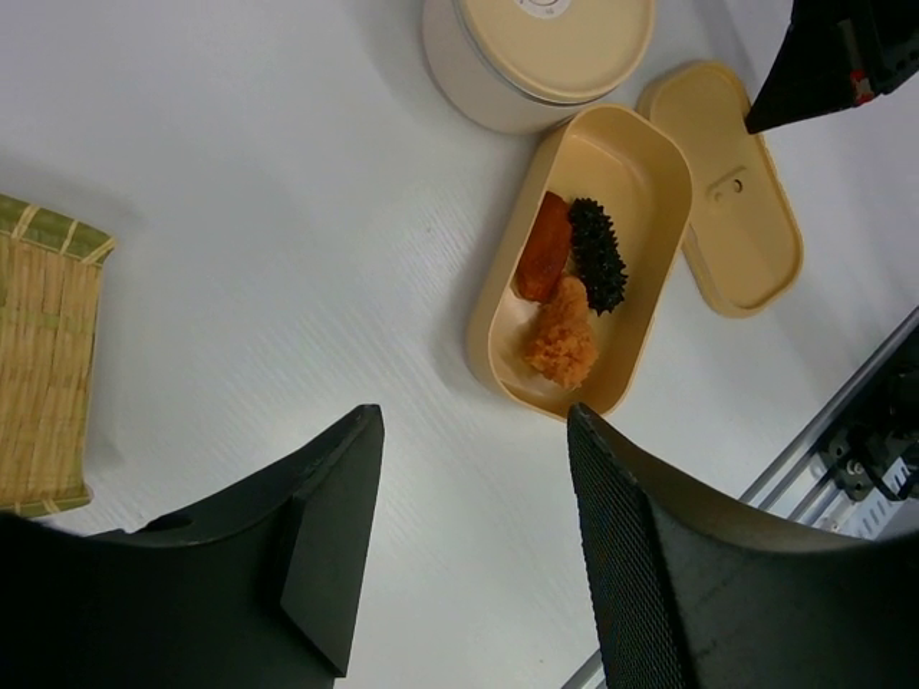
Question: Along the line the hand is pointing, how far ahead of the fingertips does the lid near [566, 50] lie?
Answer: 22.5 centimetres.

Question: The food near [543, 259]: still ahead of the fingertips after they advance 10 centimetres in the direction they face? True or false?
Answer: True.

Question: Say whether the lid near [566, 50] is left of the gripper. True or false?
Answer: False.

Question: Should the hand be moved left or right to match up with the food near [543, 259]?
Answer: Right.

